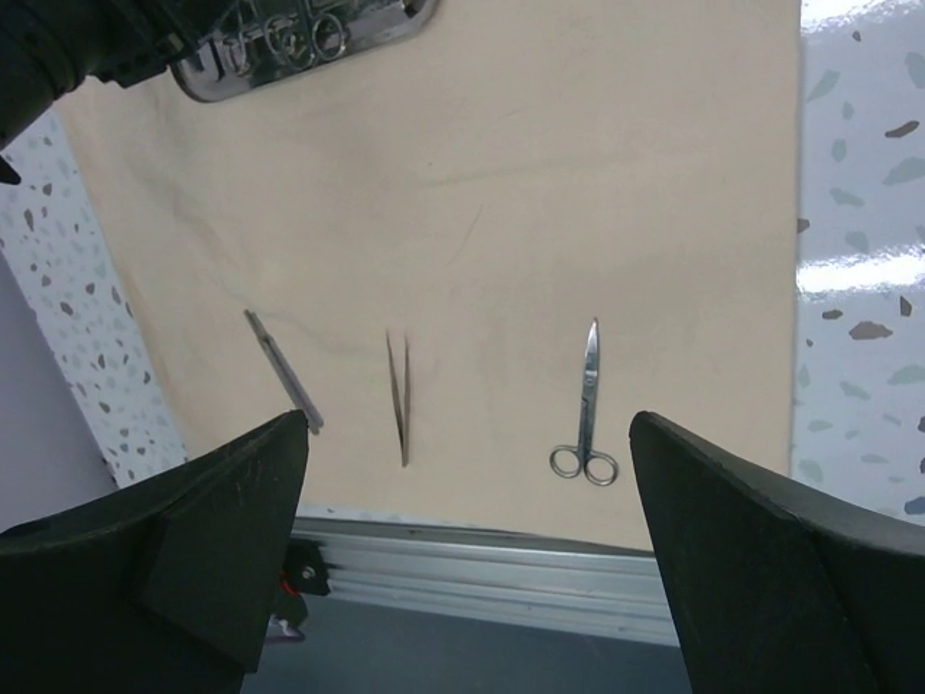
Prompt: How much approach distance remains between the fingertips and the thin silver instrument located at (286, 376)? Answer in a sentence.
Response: Looking down the gripper's axis, the fingertips are behind the thin silver instrument located at (286, 376) by 249 mm.

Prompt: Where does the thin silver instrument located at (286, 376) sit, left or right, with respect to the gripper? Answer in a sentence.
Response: Relative to my fingers, the thin silver instrument located at (286, 376) is on my left.

